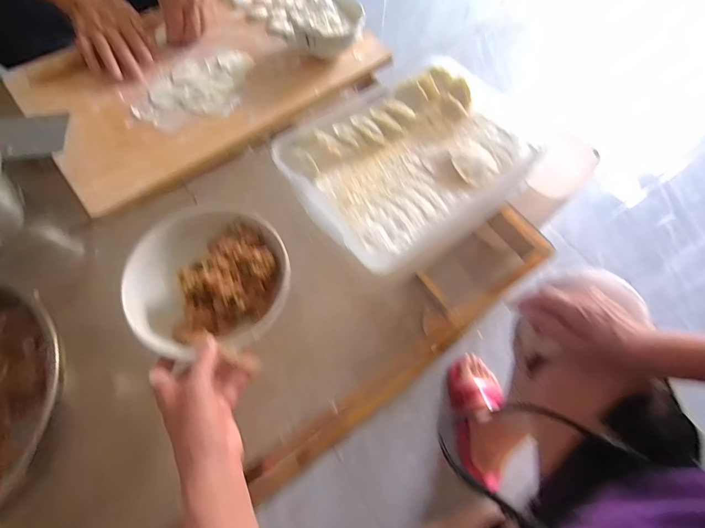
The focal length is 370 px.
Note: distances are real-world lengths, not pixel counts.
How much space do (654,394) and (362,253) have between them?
35.0 cm

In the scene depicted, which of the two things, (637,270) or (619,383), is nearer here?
(619,383)

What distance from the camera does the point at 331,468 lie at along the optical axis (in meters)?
0.77

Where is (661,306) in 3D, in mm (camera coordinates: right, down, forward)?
(877, 120, 1052)

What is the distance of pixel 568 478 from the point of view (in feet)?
1.17

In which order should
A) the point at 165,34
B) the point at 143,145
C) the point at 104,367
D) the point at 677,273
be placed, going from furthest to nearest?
the point at 677,273 → the point at 165,34 → the point at 143,145 → the point at 104,367

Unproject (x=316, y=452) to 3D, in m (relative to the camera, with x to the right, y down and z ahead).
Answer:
(-0.076, 0.396, 0.778)

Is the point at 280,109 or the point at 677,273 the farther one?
the point at 677,273

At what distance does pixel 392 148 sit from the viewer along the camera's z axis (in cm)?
50.8

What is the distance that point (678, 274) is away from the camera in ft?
3.44

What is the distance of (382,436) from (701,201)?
1.27 metres

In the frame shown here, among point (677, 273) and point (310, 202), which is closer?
point (310, 202)

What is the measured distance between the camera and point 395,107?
0.51 meters

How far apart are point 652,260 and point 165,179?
1.23 meters

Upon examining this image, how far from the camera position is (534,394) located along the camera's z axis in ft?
1.67

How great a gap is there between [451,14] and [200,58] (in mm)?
1215

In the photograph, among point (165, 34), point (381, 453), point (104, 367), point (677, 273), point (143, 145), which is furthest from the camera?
point (677, 273)

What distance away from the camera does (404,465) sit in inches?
30.54

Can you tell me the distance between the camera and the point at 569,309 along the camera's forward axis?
388 millimetres

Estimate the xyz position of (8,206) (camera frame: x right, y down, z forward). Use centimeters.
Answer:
(-45.4, -7.5, 48.9)

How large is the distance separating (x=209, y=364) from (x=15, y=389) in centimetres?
23.3

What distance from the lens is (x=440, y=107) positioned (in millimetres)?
530

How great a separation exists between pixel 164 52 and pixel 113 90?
0.382 ft
